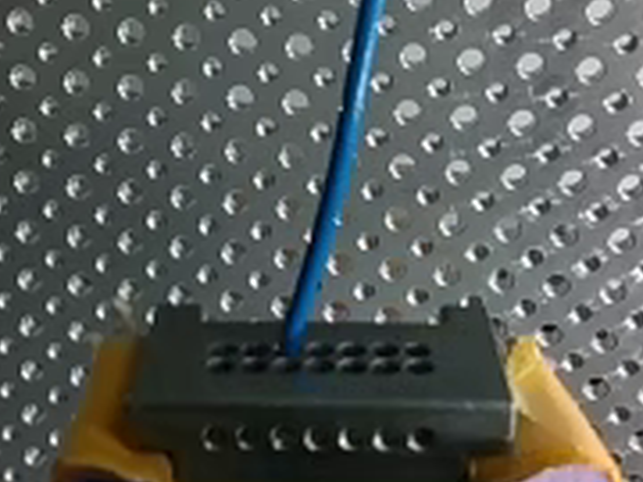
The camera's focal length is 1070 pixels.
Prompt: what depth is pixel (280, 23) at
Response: 371mm

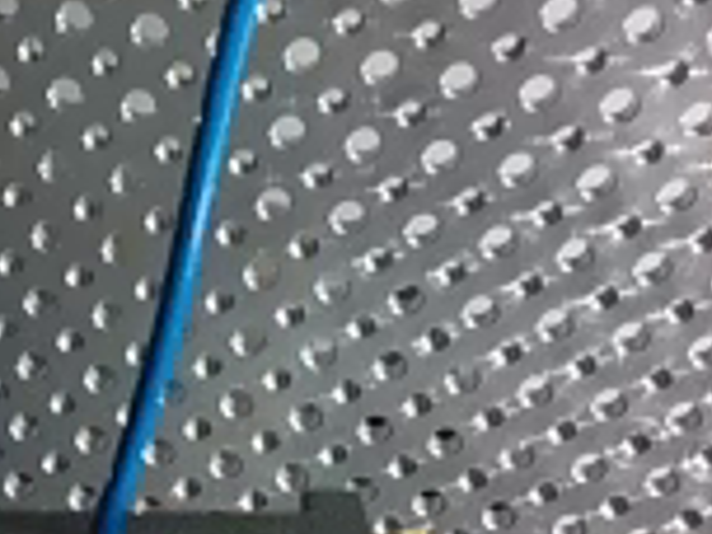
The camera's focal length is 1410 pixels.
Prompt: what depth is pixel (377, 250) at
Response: 390mm

